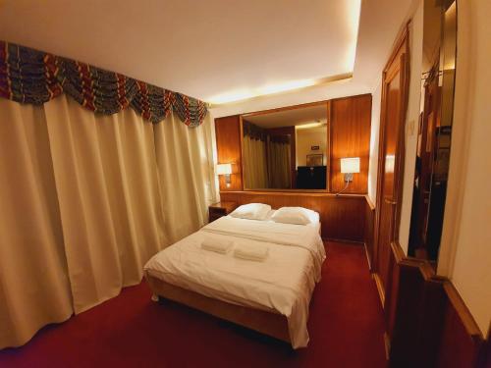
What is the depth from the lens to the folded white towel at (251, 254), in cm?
166.4
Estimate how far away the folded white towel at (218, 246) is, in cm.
184.8
